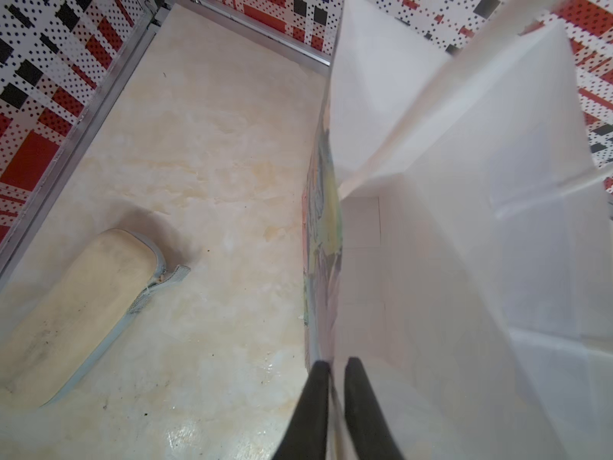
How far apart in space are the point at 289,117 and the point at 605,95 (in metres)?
0.419

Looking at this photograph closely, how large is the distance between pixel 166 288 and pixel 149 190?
118 millimetres

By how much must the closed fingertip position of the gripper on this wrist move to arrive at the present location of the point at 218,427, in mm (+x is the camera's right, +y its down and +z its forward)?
(-111, 165, 225)

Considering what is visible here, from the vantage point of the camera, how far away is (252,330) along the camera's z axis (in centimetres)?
33.5

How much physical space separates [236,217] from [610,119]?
53.2 centimetres

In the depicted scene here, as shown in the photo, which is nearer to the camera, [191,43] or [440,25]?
[440,25]

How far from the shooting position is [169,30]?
0.387 metres

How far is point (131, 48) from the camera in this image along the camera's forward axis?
1.323ft

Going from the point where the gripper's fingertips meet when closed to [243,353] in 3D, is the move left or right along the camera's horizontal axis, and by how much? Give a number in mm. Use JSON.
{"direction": "left", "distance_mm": 85}

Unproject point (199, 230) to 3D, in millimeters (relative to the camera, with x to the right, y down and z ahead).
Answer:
(-133, 0, 349)

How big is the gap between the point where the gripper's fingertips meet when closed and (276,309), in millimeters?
253

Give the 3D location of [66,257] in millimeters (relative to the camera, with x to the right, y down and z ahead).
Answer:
(-276, 30, 338)

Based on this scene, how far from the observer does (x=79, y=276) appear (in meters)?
0.293

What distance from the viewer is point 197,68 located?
38.1 cm

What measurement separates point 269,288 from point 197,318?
3.54 inches

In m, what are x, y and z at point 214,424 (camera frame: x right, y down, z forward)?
(-0.104, 0.212, 0.319)

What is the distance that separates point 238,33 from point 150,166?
22.6 centimetres

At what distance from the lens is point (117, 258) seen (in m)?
0.295

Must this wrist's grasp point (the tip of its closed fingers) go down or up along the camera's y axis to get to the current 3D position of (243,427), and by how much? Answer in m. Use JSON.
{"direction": "down", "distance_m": 0.168}

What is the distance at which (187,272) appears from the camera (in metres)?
0.325

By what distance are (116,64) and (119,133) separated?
0.123 m

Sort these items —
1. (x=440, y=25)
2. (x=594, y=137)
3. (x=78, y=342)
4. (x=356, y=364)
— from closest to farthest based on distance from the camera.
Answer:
(x=356, y=364), (x=78, y=342), (x=440, y=25), (x=594, y=137)

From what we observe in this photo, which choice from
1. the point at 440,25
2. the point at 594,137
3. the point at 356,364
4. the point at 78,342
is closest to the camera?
the point at 356,364

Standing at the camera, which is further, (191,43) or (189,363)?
(191,43)

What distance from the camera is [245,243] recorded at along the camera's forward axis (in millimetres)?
349

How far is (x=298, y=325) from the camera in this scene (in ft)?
1.107

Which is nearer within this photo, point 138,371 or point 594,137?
point 138,371
